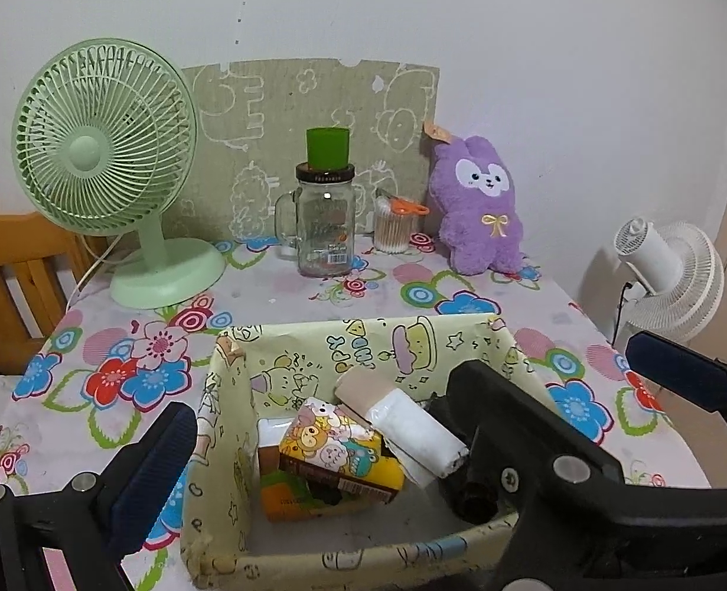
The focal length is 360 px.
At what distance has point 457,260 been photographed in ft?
1.608

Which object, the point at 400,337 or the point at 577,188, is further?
the point at 577,188

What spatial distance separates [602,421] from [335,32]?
0.576 meters

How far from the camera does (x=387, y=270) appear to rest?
49.2 cm

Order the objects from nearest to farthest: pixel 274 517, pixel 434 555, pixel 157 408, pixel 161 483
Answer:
pixel 161 483 < pixel 434 555 < pixel 274 517 < pixel 157 408

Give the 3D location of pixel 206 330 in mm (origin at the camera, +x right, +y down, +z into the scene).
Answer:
(-169, 37, 366)

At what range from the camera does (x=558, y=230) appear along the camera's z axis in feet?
2.198

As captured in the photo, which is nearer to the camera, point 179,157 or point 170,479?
point 170,479

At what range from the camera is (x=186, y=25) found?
1.190 ft

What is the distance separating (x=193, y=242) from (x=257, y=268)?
0.379ft

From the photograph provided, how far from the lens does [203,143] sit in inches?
18.50

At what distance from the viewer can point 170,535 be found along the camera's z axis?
181 millimetres

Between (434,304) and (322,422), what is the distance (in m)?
0.253

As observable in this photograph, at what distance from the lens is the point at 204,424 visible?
0.159 meters

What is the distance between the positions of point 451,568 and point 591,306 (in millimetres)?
872

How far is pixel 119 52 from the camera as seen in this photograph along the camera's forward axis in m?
0.214

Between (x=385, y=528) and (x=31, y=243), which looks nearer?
(x=385, y=528)

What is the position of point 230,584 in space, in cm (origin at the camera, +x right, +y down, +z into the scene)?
(-4.8, 10.8, 9.7)

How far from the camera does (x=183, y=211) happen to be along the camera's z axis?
519 millimetres

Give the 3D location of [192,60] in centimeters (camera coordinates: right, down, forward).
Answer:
(-23.6, -33.8, 39.6)

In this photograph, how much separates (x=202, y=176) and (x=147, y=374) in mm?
326

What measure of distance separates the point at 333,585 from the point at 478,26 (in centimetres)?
65.5

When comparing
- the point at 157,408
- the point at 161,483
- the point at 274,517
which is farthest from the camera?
the point at 157,408
